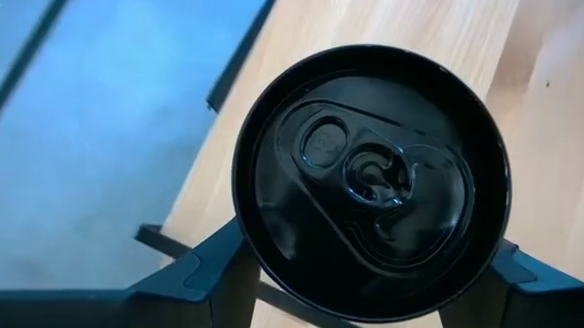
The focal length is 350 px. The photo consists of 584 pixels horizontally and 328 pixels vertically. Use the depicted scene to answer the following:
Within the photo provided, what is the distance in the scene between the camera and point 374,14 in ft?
0.97

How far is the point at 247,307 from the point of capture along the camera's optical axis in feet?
0.26

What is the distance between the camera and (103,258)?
1175 millimetres

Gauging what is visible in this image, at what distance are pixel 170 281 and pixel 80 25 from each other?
64.57 inches

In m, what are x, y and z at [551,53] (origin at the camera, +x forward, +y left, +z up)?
(0.429, -0.330, 0.141)

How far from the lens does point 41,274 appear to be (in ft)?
3.86

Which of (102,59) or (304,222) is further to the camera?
(102,59)

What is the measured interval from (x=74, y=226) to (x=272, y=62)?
120.2cm

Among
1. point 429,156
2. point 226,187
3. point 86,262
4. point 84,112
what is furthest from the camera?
point 84,112

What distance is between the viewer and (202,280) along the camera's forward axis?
6.2 cm

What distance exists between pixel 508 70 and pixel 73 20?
154.5 centimetres

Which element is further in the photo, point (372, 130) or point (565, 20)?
point (565, 20)

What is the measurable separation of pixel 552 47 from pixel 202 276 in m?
0.53

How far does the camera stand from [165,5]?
137.0cm

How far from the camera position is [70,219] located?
3.965 ft

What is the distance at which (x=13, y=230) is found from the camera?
47.68 inches

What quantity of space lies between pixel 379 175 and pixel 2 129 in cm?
163.5

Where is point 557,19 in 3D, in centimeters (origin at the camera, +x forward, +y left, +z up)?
(43.8, -34.6, 18.8)

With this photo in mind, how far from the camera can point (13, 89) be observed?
52.14 inches

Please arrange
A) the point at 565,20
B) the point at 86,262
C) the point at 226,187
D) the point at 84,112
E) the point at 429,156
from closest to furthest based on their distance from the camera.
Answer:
1. the point at 429,156
2. the point at 226,187
3. the point at 565,20
4. the point at 86,262
5. the point at 84,112

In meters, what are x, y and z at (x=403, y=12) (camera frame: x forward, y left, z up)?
(0.294, -0.096, 0.130)

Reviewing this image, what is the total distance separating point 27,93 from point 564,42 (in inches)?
63.54

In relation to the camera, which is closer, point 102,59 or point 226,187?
point 226,187
